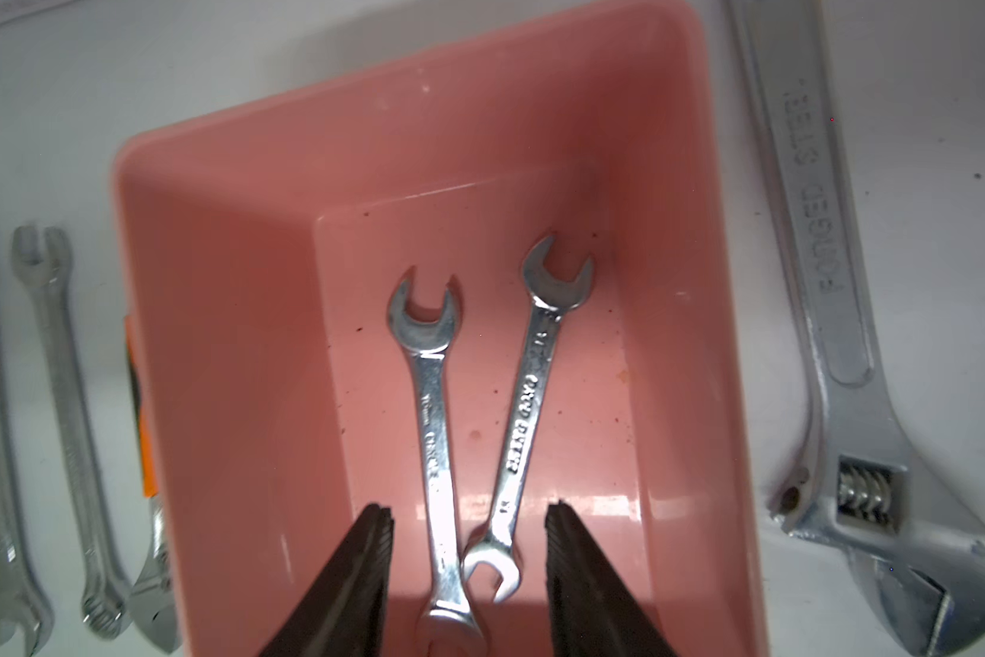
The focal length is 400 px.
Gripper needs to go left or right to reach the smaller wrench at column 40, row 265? left
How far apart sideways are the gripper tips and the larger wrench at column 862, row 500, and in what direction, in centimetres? right by 14.9
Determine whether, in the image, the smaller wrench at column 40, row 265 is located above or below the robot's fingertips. above
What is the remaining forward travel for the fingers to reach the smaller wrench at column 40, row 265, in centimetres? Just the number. 14.9
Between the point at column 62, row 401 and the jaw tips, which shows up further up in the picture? the point at column 62, row 401
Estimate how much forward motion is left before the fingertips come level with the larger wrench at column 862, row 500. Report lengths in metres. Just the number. 0.040
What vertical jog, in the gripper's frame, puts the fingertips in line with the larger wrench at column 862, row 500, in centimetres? down by 4.0
